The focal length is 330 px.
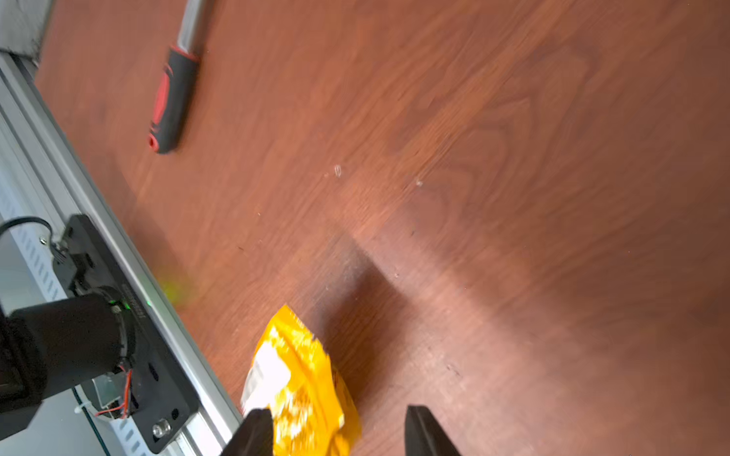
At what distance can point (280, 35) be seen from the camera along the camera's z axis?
0.612 feet

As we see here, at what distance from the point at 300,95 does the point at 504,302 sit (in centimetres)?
14.4

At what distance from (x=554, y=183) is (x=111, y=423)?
37.8 cm

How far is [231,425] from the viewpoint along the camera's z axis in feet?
0.726

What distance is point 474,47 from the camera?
150 millimetres

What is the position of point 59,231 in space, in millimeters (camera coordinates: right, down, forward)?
(-286, 4, 288)

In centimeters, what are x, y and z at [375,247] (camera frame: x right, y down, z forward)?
(0.5, 1.0, 17.4)

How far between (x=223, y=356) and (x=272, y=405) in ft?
0.347

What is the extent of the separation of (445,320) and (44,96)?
1.288 feet

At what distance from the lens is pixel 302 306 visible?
194 millimetres

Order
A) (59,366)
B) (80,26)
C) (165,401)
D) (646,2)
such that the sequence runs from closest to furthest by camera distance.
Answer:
1. (646,2)
2. (59,366)
3. (165,401)
4. (80,26)

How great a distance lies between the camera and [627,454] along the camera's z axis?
0.140 metres

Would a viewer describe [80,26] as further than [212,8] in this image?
Yes

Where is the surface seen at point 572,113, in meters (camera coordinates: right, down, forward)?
(0.081, -0.042, 0.139)

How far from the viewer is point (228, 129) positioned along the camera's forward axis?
0.206 meters

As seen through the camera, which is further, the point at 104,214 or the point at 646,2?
the point at 104,214

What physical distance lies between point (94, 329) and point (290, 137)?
195mm

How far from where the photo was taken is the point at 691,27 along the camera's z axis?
125 mm

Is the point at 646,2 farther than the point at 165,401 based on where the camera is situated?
No

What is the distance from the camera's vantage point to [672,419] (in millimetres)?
134

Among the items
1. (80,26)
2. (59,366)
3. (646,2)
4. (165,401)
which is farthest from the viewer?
(80,26)

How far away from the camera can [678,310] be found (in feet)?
0.430
